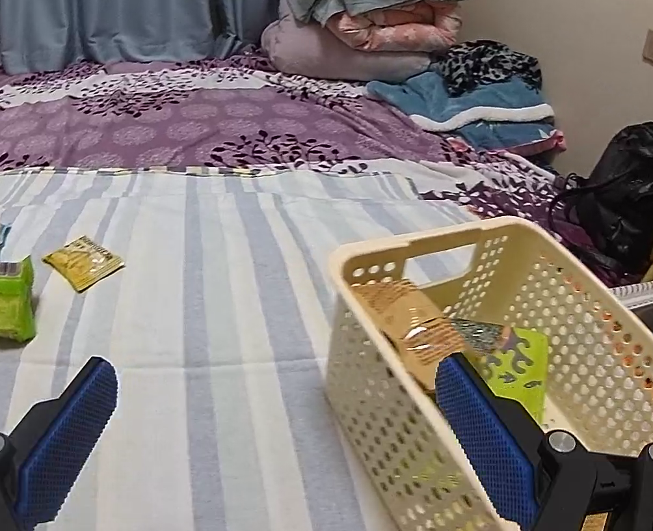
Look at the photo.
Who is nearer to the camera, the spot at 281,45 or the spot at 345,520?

spot at 345,520

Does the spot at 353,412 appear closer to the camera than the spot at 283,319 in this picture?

yes

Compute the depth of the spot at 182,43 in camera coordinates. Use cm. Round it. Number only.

122

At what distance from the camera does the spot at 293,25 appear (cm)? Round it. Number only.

118

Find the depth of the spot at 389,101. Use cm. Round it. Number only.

111

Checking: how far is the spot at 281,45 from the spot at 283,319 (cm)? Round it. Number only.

116

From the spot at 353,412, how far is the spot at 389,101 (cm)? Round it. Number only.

107

